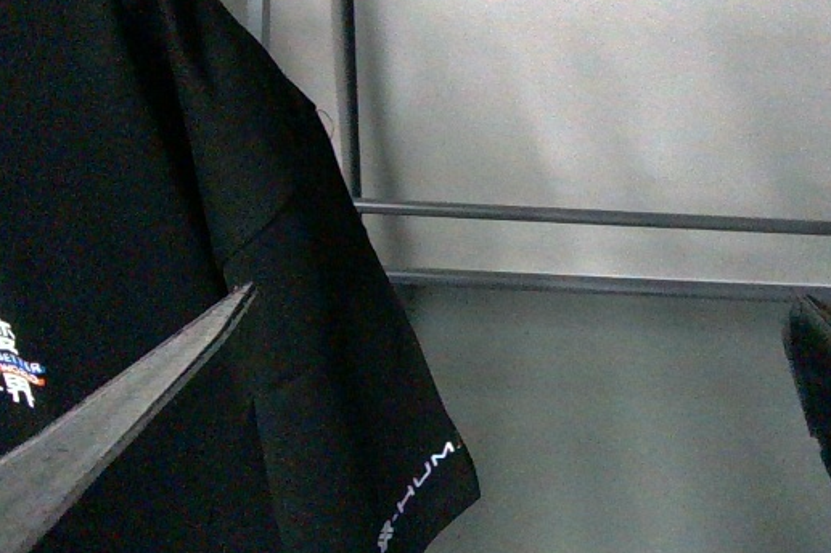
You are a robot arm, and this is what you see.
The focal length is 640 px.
How far do the fingertips need to slide left or right to match up with the black t-shirt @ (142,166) in cm?
left 13.9 cm
what's the forward distance to the black t-shirt from the fingertips along the tool axis
Report lengths in cm.
approximately 15.0 cm
